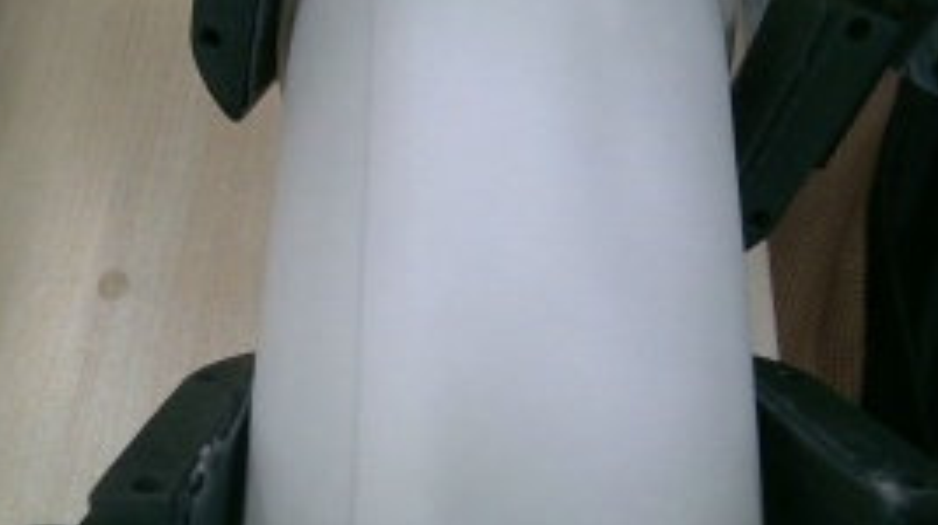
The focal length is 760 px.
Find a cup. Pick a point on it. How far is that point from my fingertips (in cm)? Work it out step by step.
Where the fingertips would meet: pixel (485, 407), depth ≈ 11.4 cm
Cup: pixel (498, 320), depth ≈ 6.5 cm
Ahead = object depth - fingertip depth = 6.5 - 11.4 = -4.9 cm
Right of the fingertips ≈ -0.3 cm
Down from the fingertips ≈ -1.1 cm
Straight-line distance = √(ahead² + right² + down²) = √((-4.9)² + (-0.3)² + (-1.1)²) = 5.0 cm
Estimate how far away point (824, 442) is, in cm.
7.2
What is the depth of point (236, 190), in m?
0.171
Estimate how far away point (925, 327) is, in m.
0.246
